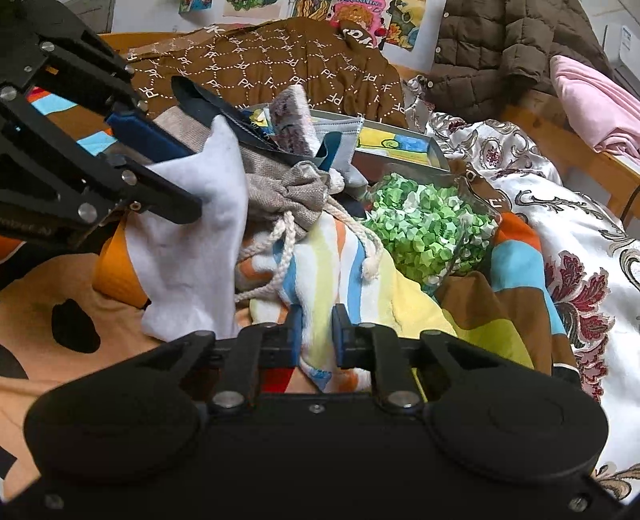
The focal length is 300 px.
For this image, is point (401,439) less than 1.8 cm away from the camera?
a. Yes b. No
b
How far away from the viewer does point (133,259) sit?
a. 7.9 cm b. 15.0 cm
b
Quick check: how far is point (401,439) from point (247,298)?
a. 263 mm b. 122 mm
b
